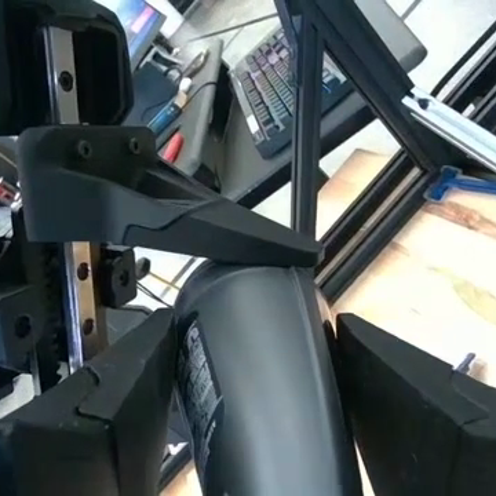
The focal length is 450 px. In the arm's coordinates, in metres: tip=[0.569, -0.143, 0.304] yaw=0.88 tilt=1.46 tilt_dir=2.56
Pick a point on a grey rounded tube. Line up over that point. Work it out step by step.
Grey rounded tube: at (258, 394)
Going straight down, the gripper lands at: (255, 330)
Gap right in the picture ≈ 0.004 m
Gap up in the picture ≈ -0.028 m
Picture right, in the arm's axes = (cos(yaw), sin(yaw)) = (cos(0.88), sin(0.88)) = (0.637, 0.771)
Picture up, in the arm's axes = (-sin(yaw), cos(yaw)) = (-0.771, 0.637)
Move = gap right · picture right + gap up · picture up = 0.004 · (0.637, 0.771) + (-0.028) · (-0.771, 0.637) = (0.024, -0.015) m
Goal = tip + move = (0.569, -0.143) + (0.024, -0.015) = (0.593, -0.158) m
Length of the move = √(0.024² + (-0.015)²) = 0.028 m
Lined up already (within 0.02 m)? 0.028 ≥ 0.02, so no
